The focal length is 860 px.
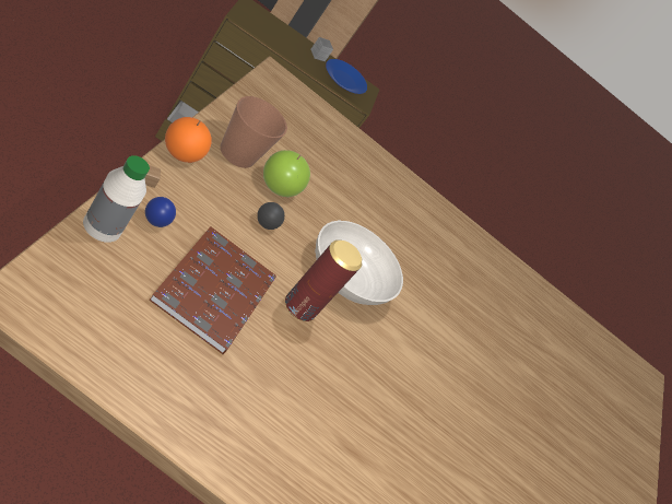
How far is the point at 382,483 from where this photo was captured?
1136mm

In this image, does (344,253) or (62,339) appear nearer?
(62,339)

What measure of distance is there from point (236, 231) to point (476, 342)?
45.4 cm

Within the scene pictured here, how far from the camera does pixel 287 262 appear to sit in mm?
1307

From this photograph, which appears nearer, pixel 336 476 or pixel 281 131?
pixel 336 476

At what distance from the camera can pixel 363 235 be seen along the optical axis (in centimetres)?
139.6

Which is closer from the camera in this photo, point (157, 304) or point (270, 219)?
point (157, 304)

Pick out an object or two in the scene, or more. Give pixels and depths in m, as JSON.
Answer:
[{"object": "bottle", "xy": [117, 200], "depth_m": 1.082}, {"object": "ball", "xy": [160, 211], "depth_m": 1.174}, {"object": "bowl", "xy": [376, 266], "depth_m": 1.395}]

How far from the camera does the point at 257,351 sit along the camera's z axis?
116.1 centimetres

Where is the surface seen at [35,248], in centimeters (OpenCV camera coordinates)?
(-37.5, -0.4, 106.7)

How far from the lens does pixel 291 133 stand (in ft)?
5.012

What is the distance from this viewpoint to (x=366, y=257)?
139.9cm

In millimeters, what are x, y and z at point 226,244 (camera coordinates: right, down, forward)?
(-158, -11, 1240)

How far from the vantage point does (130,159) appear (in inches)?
42.23

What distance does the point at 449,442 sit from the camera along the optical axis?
1255 mm

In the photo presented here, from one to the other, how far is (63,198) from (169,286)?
1430mm

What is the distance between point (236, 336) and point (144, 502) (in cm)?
101.8

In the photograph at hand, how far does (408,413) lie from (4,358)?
46.53 inches
